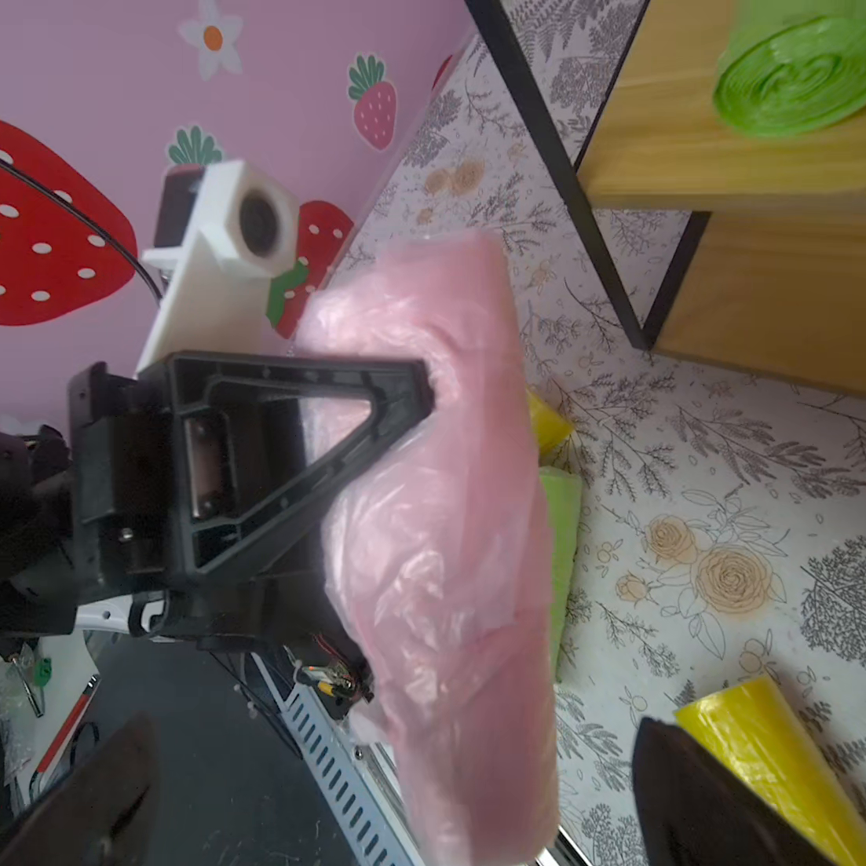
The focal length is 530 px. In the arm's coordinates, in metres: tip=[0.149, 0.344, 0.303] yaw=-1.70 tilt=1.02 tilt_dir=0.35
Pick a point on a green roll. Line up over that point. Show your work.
Green roll: at (810, 56)
Where the gripper would land: (686, 720)
Gap right in the image ≈ 0.105 m
Gap up in the image ≈ 0.190 m
Image right, in the arm's axes = (cos(yaw), sin(yaw)) = (cos(-1.70), sin(-1.70)) = (-0.129, -0.992)
Image up, in the arm's axes = (-sin(yaw), cos(yaw)) = (0.992, -0.129)
Move = gap right * image right + gap up * image up = 0.105 * (-0.129, -0.992) + 0.190 * (0.992, -0.129) = (0.175, -0.129) m
New position = tip + move = (0.149, 0.344) + (0.175, -0.129) = (0.324, 0.215) m
Distance to move = sqrt(0.175^2 + (-0.129)^2) = 0.217 m
Lined up before moving (within 0.02 m)? 0.217 >= 0.02, so no
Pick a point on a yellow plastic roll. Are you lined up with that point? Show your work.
Yellow plastic roll: at (742, 721)
Where the gripper would land: (686, 720)
Gap right in the image ≈ 0.032 m
Gap up in the image ≈ 0.001 m
Image right, in the arm's axes = (cos(yaw), sin(yaw)) = (cos(-1.70), sin(-1.70)) = (-0.129, -0.992)
Image up, in the arm's axes = (-sin(yaw), cos(yaw)) = (0.992, -0.129)
Move = gap right * image right + gap up * image up = 0.032 * (-0.129, -0.992) + 0.001 * (0.992, -0.129) = (-0.003, -0.032) m
New position = tip + move = (0.149, 0.344) + (-0.003, -0.032) = (0.146, 0.312) m
Distance to move = sqrt((-0.003)^2 + (-0.032)^2) = 0.032 m
Lined up (within 0.02 m)? 0.032 >= 0.02, so no
